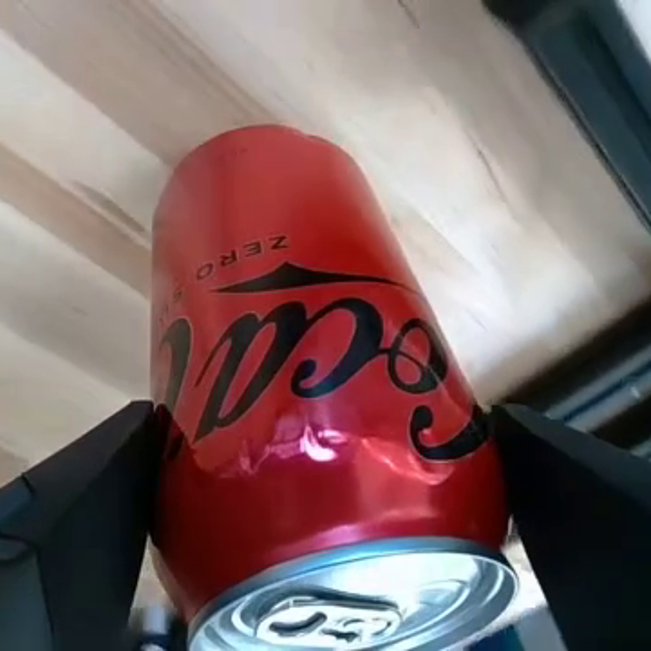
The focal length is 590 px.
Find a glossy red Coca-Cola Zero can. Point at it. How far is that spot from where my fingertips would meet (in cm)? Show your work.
Where the fingertips would meet: pixel (342, 424), depth ≈ 10.9 cm
Glossy red Coca-Cola Zero can: pixel (333, 518), depth ≈ 7.8 cm
Forward = object depth - fingertip depth = 7.8 - 10.9 = -3.1 cm
Right of the fingertips ≈ -0.4 cm
Down from the fingertips ≈ 0.7 cm
Distance = sqrt(forward^2 + right^2 + down^2) = sqrt((-3.1)^2 + (-0.4)^2 + 0.7^2) = 3.2 cm
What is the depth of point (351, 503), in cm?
7.8
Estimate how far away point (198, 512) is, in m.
0.084
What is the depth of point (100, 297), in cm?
20.6
